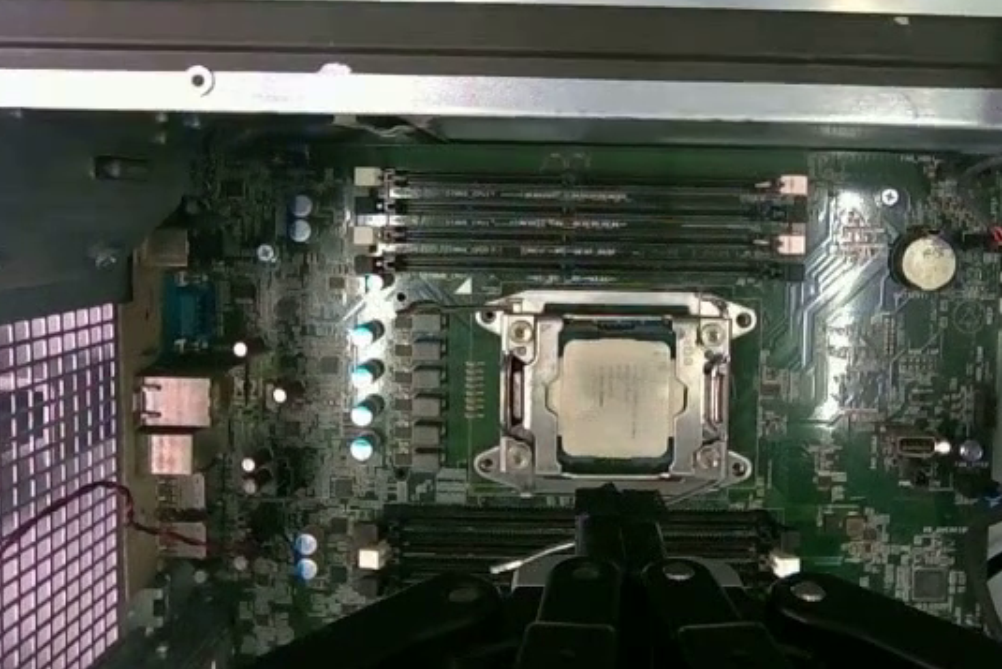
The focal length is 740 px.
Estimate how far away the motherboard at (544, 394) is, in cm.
26.7
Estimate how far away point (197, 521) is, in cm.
26.5
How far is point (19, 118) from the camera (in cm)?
15.6
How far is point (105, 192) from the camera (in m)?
0.191
